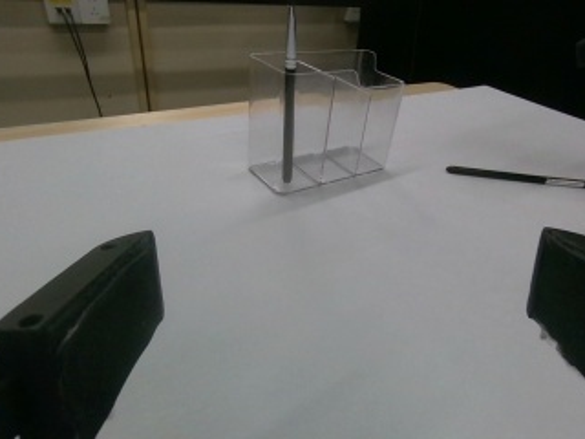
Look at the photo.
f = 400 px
Query: Does the organizer fit in 20 centimetres of space side to side? Write 1 for yes and 0 for no.
Result: 1
Query: If you measured straight from the organizer at (346, 96) to the grey pen at (289, 64) with a ruler, what would you get?
Result: 6.0 centimetres
Query: Give the depth of the grey pen at (289, 64) relative to the camera.
Result: 27.4 centimetres
